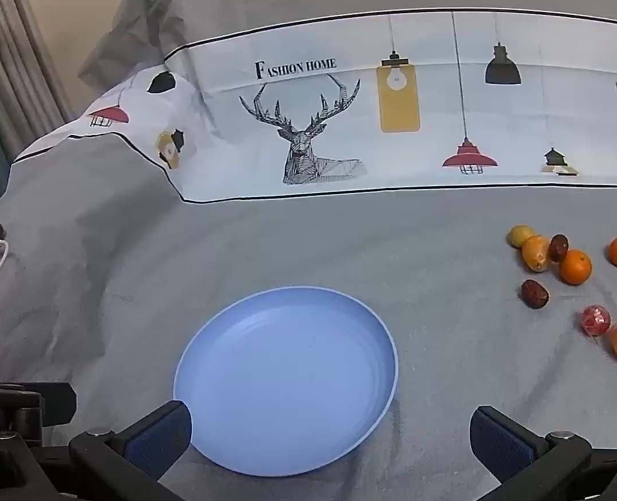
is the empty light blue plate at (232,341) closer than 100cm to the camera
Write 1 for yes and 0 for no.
1
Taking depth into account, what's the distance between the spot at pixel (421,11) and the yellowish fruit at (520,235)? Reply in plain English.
Around 38.4cm, point to point.
